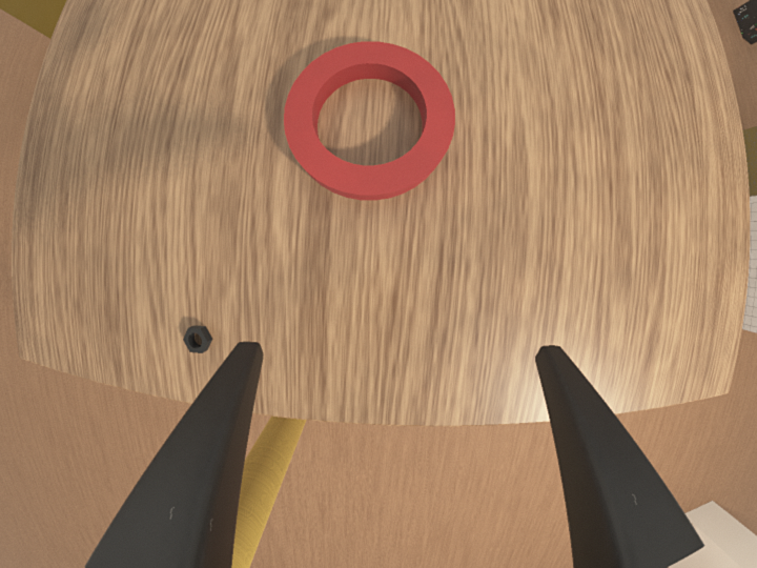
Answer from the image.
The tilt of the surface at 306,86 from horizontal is 0 degrees.
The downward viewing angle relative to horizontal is 85 degrees.
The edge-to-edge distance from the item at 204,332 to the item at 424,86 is 13.7 cm.
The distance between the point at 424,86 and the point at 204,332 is 23.6 cm.
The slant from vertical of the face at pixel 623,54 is 90 degrees.
